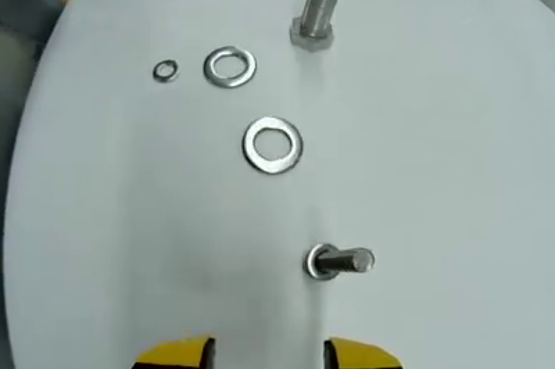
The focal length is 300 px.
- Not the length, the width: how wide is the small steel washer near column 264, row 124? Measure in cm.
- 3 cm
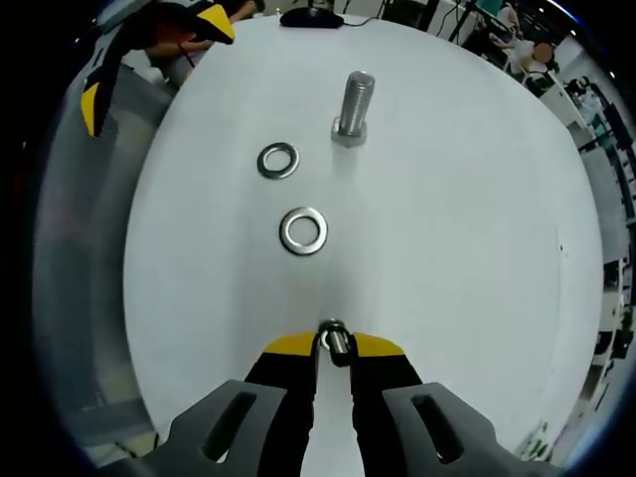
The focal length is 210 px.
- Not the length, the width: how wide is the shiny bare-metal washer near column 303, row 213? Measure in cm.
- 4 cm
